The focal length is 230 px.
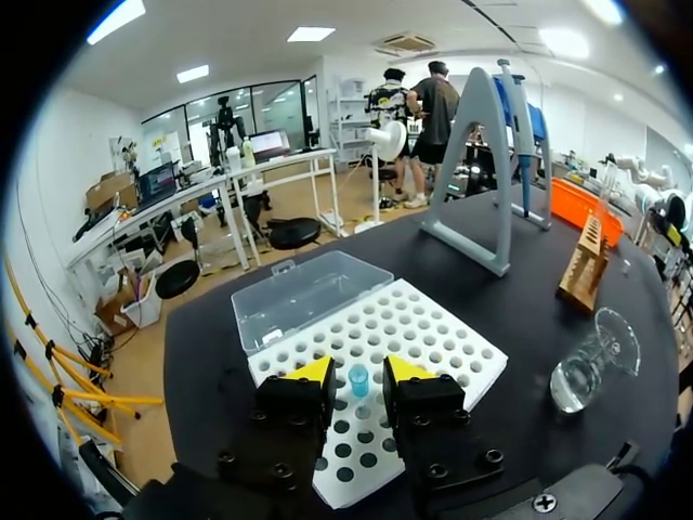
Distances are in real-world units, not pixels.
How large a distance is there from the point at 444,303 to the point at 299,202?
288.2cm

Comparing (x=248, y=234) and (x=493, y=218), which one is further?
(x=248, y=234)

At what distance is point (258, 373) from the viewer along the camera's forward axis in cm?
11.7

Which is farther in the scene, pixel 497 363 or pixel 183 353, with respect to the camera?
pixel 183 353

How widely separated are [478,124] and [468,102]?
3.2 cm

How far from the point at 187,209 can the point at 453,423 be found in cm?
420.1

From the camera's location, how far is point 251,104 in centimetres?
387.6

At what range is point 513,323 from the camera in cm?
21.0

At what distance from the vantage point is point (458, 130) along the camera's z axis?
0.245 m

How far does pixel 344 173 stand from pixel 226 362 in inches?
163.98

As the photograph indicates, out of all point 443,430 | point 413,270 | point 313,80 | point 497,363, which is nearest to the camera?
point 443,430

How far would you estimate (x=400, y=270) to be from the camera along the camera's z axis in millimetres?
298

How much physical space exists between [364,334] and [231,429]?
0.470 ft

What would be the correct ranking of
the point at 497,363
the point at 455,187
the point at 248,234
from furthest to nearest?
the point at 455,187, the point at 248,234, the point at 497,363

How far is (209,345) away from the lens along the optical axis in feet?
0.678

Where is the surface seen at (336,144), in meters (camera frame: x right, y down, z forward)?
(-0.432, -2.574, 4.154)

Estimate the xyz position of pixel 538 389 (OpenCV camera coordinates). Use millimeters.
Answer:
(169, 110, 143)

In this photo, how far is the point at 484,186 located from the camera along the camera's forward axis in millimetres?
2266

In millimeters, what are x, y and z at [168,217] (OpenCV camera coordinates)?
(-2619, -752, 2320)

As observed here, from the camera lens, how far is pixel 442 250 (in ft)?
1.088

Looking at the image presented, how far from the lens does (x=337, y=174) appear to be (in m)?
3.906

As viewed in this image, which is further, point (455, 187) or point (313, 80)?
point (313, 80)

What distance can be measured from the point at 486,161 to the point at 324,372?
3.283 metres
